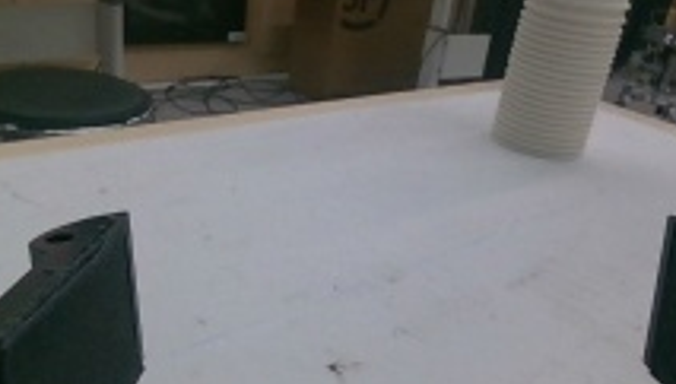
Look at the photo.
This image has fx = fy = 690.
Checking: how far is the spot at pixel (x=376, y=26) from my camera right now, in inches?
around 105.3 inches
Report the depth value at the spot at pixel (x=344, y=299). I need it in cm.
around 29.9 centimeters
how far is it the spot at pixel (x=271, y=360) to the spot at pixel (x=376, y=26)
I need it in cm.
around 252.1 centimeters
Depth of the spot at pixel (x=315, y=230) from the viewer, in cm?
around 35.8 centimeters
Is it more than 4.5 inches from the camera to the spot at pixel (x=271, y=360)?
yes
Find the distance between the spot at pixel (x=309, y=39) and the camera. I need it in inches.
around 108.7 inches
